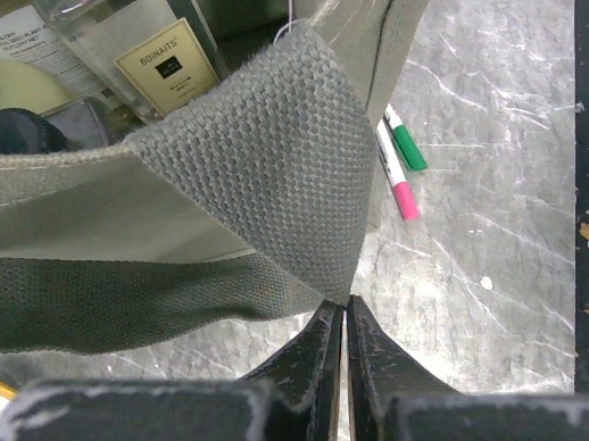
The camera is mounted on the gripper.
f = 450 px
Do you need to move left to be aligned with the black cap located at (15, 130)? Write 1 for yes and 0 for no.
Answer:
1
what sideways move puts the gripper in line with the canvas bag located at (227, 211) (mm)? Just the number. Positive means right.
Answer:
-27
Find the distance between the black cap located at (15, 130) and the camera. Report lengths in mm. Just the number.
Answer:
191
